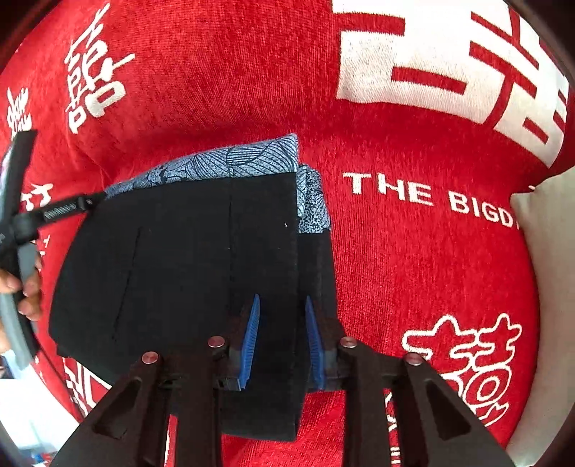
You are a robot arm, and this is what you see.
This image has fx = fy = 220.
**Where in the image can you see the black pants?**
x=179, y=266

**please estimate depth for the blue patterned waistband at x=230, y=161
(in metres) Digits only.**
0.128

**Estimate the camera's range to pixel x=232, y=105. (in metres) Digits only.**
0.160

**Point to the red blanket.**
x=413, y=272

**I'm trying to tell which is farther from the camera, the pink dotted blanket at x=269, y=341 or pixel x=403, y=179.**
not in this picture

